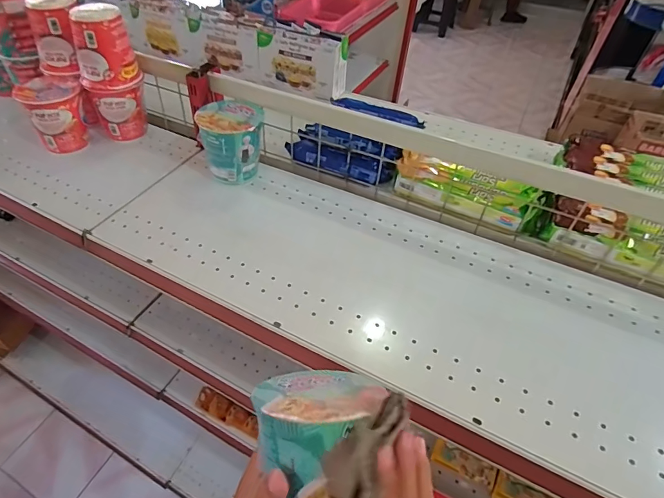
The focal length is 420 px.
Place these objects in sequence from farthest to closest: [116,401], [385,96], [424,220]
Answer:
1. [385,96]
2. [116,401]
3. [424,220]

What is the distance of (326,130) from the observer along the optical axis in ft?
2.250

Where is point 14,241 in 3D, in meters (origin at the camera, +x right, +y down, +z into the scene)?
(-0.768, -0.019, 0.944)

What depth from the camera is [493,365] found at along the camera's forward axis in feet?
1.616

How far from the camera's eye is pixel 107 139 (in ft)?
2.484

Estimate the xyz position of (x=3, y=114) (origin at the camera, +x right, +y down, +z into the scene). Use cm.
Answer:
(-71.7, -29.6, 84.6)

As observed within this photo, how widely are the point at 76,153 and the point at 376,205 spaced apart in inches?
21.73

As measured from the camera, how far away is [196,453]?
1228 millimetres

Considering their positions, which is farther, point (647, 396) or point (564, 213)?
point (564, 213)

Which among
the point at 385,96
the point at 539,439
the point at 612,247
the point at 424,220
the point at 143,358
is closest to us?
the point at 539,439

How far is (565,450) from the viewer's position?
0.434m

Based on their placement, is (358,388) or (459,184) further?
(459,184)

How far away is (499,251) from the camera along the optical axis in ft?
2.073

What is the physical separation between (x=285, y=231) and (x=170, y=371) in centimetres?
60.8

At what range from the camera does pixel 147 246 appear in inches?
22.86

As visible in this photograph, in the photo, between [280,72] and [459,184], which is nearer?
[459,184]

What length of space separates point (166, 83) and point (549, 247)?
720mm

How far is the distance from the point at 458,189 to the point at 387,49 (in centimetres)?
211.4

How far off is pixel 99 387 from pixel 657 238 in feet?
4.923

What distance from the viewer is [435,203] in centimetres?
66.3

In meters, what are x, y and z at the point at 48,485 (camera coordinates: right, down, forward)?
(-0.902, 0.753, 1.263)

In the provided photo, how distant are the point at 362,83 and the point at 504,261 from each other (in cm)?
206.1

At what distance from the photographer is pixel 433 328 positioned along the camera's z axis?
523 mm
